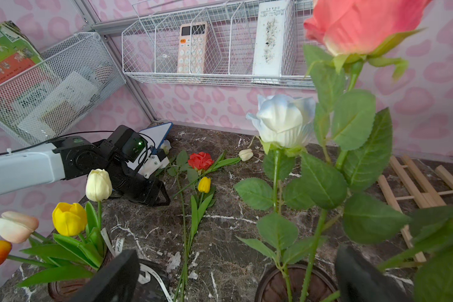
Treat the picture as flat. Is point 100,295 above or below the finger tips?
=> In the picture, point 100,295 is below the finger tips.
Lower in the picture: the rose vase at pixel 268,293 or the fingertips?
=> In the picture, the rose vase at pixel 268,293 appears lower than the fingertips.
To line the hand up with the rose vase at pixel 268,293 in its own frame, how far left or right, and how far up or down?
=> In the gripper frame, pointing the fingers straight at the rose vase at pixel 268,293 calls for a shift of 40 mm right and 162 mm down.
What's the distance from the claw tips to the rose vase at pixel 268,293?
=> Around 185 mm to the rose vase at pixel 268,293.
